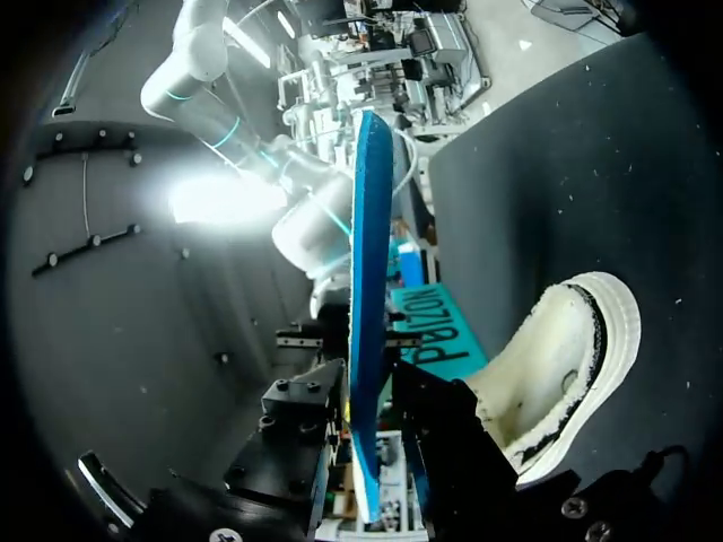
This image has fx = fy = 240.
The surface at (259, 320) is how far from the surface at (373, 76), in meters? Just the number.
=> 4.48
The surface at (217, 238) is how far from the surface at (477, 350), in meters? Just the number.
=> 3.11
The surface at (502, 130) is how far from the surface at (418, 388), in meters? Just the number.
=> 0.26
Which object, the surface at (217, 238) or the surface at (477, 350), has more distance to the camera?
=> surface at (217, 238)
